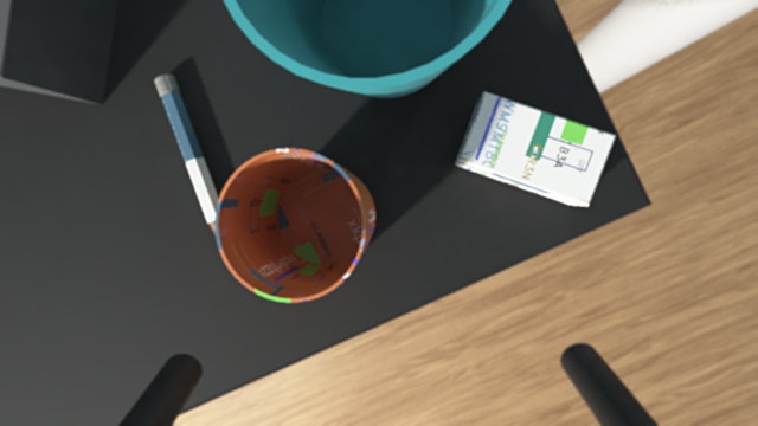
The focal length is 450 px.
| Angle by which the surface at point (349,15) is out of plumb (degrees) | 90 |
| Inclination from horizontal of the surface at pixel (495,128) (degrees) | 0 |
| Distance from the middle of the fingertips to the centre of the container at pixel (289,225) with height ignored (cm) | 4.7 |
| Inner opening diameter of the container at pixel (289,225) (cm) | 4.8 |
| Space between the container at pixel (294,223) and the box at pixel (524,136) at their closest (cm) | 3.8 |
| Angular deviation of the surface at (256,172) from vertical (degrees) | 2 |
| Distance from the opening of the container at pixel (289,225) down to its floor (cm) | 5.4 |
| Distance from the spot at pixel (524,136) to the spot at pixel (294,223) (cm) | 10.3 |
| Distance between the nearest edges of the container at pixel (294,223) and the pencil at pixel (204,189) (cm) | 2.2 |
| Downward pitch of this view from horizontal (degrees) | 84 |
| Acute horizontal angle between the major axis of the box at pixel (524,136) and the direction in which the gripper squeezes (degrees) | 21 |
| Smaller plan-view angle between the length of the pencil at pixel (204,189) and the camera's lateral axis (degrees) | 70 |
